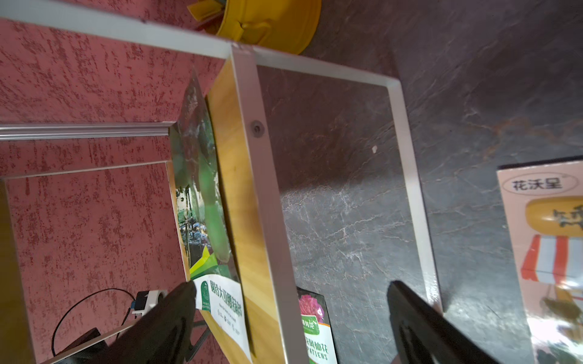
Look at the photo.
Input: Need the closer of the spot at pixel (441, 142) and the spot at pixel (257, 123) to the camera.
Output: spot at pixel (257, 123)
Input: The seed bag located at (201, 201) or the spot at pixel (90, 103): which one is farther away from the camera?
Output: spot at pixel (90, 103)
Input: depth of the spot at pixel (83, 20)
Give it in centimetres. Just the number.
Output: 6.7
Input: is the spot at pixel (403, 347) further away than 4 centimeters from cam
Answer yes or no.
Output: Yes
